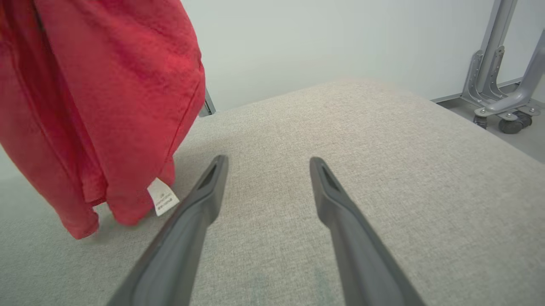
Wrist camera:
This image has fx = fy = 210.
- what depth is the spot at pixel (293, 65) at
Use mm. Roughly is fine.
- 677 millimetres
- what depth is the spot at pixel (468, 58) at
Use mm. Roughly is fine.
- 719 millimetres
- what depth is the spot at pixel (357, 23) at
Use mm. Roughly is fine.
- 623 millimetres
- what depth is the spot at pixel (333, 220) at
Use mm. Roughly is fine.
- 77 millimetres
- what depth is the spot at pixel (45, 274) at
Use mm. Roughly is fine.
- 194 millimetres
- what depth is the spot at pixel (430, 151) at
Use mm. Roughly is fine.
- 227 millimetres
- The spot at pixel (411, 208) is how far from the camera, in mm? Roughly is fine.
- 180 millimetres
